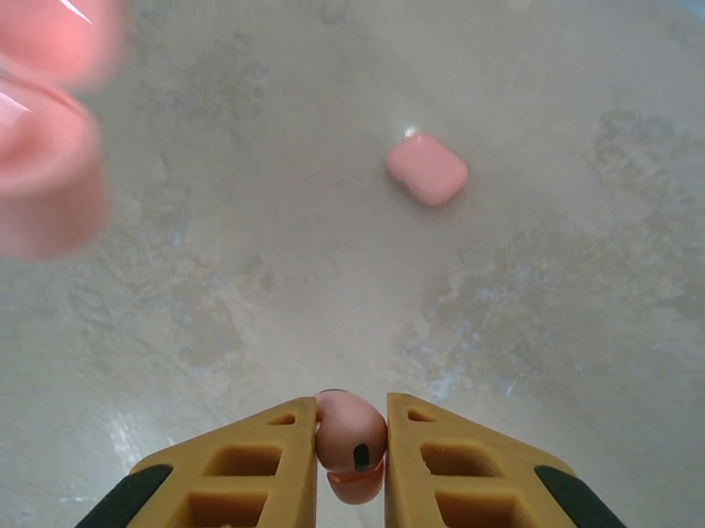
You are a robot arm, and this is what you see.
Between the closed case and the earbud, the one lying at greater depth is the closed case.
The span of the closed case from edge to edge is 6cm.
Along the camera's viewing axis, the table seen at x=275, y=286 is 31cm out.
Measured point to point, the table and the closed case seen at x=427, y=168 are 14cm apart.
